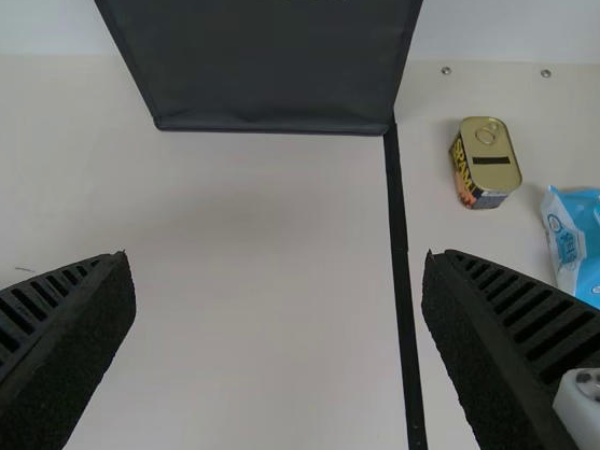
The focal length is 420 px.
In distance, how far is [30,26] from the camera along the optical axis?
22.52 inches

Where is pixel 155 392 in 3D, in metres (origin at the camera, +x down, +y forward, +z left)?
(0.162, 0.406, 0.140)

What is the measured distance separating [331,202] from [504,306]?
1.355 ft

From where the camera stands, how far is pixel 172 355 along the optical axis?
422mm

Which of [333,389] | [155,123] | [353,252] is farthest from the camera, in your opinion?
[155,123]

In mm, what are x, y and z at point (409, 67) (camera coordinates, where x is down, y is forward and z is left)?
(-223, 598, -155)

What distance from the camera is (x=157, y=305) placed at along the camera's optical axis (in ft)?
1.461

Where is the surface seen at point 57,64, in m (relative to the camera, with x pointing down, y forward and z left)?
(-0.226, 0.602, 0.340)

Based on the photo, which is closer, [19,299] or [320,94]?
[19,299]

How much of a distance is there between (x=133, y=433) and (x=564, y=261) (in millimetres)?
466

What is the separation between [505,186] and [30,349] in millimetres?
469

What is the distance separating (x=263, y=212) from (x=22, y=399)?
0.428 metres

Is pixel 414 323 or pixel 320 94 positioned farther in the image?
pixel 320 94

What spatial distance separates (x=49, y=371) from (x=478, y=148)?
0.484m

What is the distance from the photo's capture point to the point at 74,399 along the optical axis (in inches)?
3.28

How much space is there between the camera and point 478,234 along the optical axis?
0.479 meters

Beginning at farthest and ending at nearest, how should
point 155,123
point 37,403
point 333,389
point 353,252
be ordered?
point 155,123, point 353,252, point 333,389, point 37,403

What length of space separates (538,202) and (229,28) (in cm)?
39.8

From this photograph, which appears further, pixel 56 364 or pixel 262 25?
pixel 262 25

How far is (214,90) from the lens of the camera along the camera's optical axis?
491 mm

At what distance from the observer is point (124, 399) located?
1.323 feet

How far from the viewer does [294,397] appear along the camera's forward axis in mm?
403

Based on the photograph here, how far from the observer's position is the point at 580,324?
7.8 centimetres
